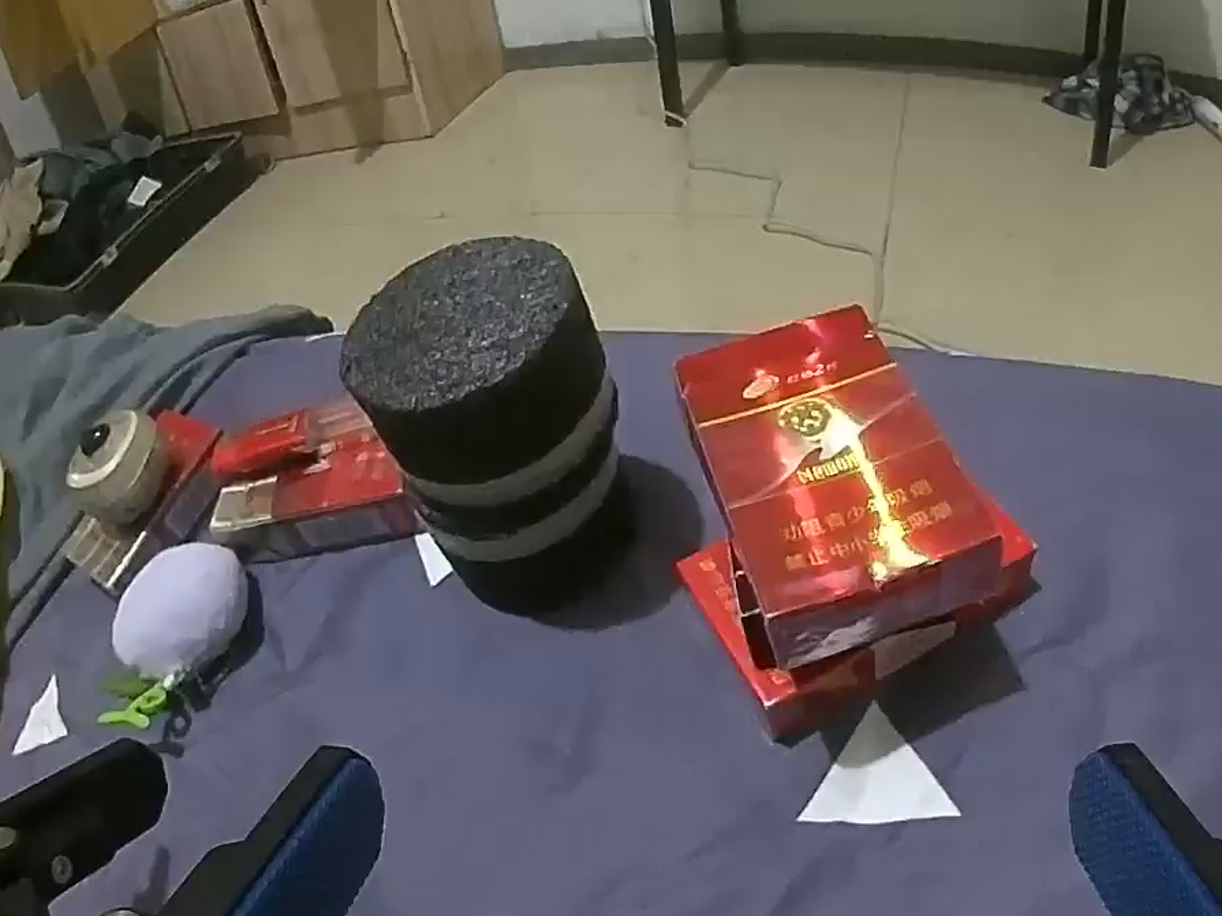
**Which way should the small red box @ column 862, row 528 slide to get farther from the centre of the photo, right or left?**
right

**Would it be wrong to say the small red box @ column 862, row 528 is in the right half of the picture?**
no

